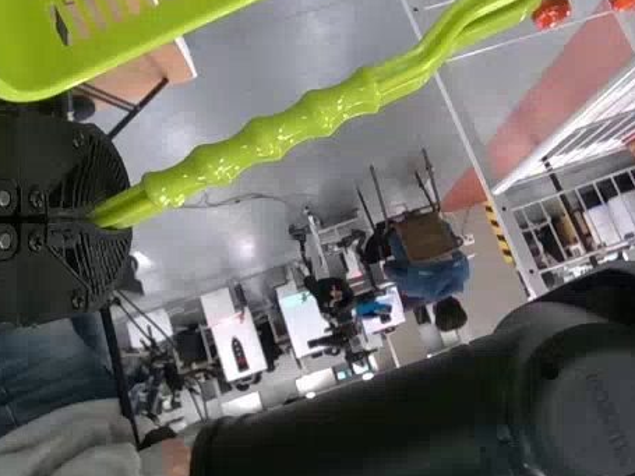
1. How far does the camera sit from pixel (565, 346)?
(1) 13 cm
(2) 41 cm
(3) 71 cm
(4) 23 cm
(4)
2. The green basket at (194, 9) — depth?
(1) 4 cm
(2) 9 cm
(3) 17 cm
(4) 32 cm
(4)
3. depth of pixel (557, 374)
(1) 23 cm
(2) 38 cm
(1)
